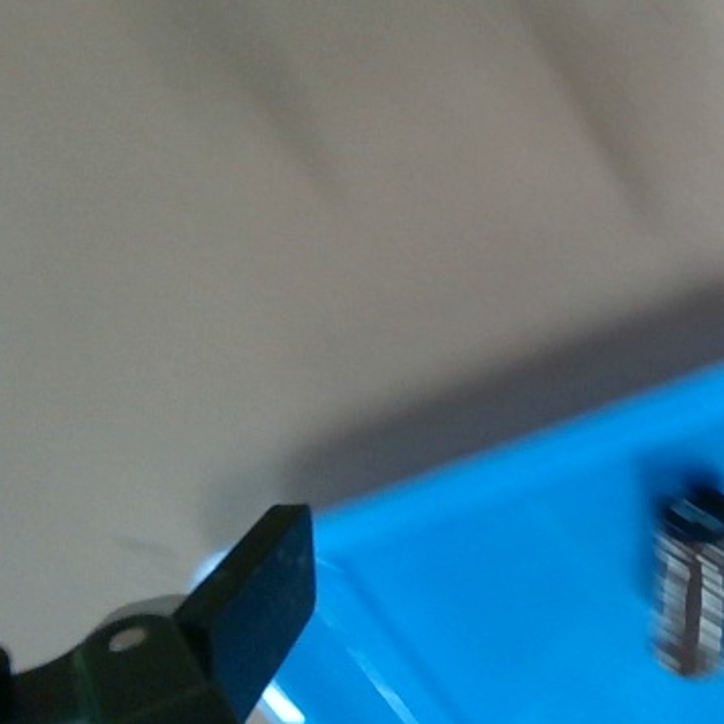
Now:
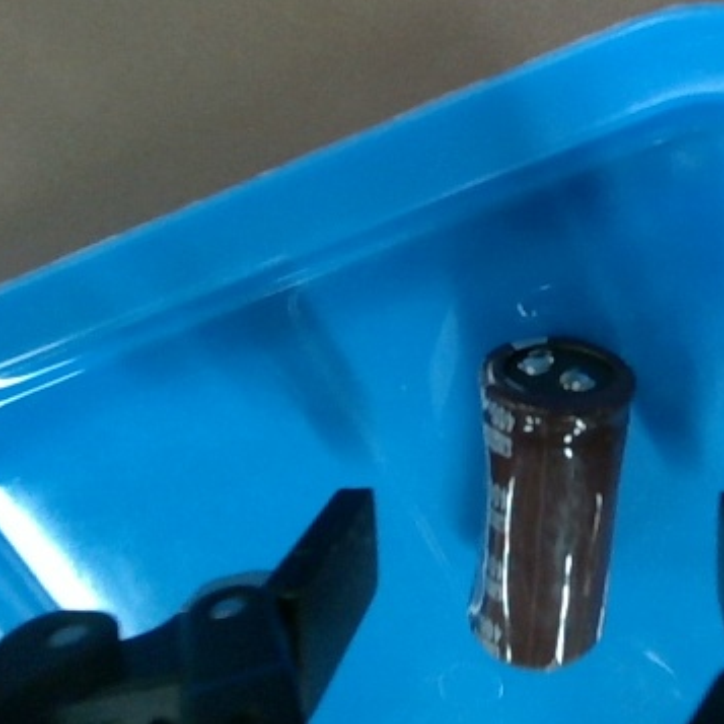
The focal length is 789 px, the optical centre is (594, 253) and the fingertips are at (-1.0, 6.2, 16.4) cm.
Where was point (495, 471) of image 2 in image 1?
[661, 570]
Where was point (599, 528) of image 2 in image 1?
[723, 596]
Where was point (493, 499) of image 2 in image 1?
[660, 584]
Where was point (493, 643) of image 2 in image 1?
[664, 664]
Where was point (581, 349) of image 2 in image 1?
[712, 496]
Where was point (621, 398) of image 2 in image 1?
out of view
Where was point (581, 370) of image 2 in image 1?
[714, 515]
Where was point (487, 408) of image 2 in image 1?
[657, 537]
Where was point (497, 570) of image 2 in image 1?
[665, 624]
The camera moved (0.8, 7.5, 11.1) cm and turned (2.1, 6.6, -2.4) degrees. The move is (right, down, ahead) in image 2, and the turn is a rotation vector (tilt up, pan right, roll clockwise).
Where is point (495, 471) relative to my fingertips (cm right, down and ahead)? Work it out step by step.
In image 1: (661, 570)
Lens distortion: small
With the camera's turn undone = (661, 570) rotated by (-2.1, -6.6, 2.4) degrees = (556, 604)
Shift in y = 604 - 471 = 133 px
Pixels from centre = 604 - 253 = 351 px
Depth = (focal length × move down - pixels from centre × move ahead) / shift = (789 × 7.5 - 351 × 11.1) / 133 = (5917.5 - 3896.1) / 133 = 2021.4 / 133 = 15.2 cm
Right of the camera = (x - centre x) × depth / focal length = (495 - 594) × 15.2 / 789 = -1.9 cm
Down from the camera = (y - centre y) × depth / focal length = (471 - 253) × 15.2 / 789 = 4.2 cm
Offset = (right, down, depth) - fingertips = (-1.9, 4.2, 15.2) - (-1.0, 6.2, 16.4) = (-0.9, -2.0, -1.2) cm
If I closed now, would that point be between the fingertips? no
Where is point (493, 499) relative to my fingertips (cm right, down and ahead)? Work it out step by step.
In image 1: (660, 584)
Lens distortion: small
With the camera's turn undone = (660, 584) rotated by (-2.1, -6.6, 2.4) degrees = (555, 618)
Shift in y = 618 - 499 = 119 px
Pixels from centre = 618 - 253 = 365 px
Depth = (focal length × move down - pixels from centre × move ahead) / shift = (789 × 7.5 - 365 × 11.1) / 119 = (5917.5 - 4051.5) / 119 = 1866 / 119 = 15.7 cm
Right of the camera = (x - centre x) × depth / focal length = (493 - 594) × 15.7 / 789 = -2.0 cm
Down from the camera = (y - centre y) × depth / focal length = (499 - 253) × 15.7 / 789 = 4.9 cm
Offset = (right, down, depth) - fingertips = (-2.0, 4.9, 15.7) - (-1.0, 6.2, 16.4) = (-1.0, -1.3, -0.7) cm
If I closed now, would that point be between the fingertips? maybe
